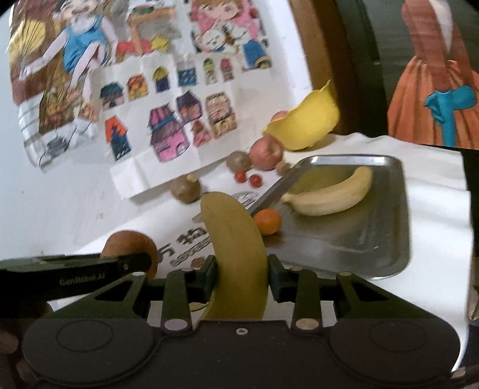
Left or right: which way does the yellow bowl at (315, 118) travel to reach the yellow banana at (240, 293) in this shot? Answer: left
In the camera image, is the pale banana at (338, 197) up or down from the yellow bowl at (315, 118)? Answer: down
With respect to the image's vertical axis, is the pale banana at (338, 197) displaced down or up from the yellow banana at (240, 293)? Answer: up
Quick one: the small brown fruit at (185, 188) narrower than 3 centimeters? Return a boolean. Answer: false
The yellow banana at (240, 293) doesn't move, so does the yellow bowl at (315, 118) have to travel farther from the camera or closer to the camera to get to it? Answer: closer
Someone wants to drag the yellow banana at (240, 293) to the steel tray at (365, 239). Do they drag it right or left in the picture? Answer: right
